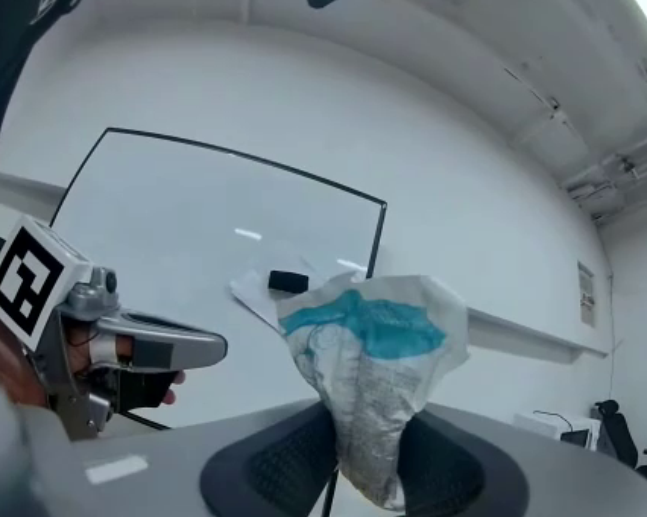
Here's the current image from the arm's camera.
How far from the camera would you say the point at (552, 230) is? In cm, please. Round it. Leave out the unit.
139
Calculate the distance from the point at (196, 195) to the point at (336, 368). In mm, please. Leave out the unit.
813
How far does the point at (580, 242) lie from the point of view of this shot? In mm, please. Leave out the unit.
1492
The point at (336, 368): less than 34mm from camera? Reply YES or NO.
NO
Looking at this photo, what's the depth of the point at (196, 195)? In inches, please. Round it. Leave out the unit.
29
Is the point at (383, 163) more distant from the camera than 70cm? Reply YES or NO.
YES
